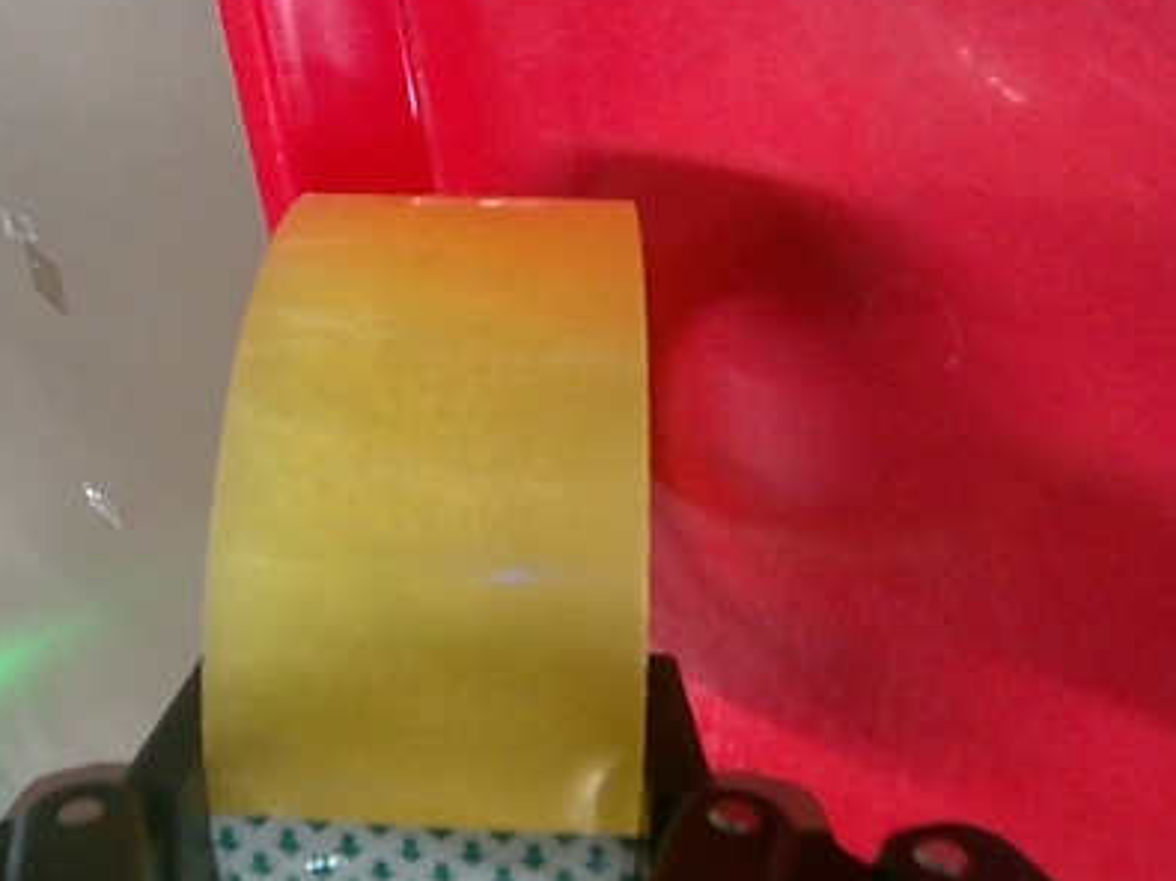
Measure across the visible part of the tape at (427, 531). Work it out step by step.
True span ≈ 5.0 cm
Opposite edges: (206, 577), (647, 577)
Span in pixels = 647 - 206 = 441 px
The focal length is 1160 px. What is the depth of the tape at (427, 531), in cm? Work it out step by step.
Depth = focal length · true span / span in pixels = 1160 · 5.0 / 441 = 13.2 cm
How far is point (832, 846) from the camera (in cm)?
11.7
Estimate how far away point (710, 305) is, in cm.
20.2
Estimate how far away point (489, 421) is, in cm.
13.5
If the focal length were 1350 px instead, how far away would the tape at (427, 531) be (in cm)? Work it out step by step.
Depth = focal length · true span / span in pixels = 1350 · 5.0 / 441 = 15.3 cm
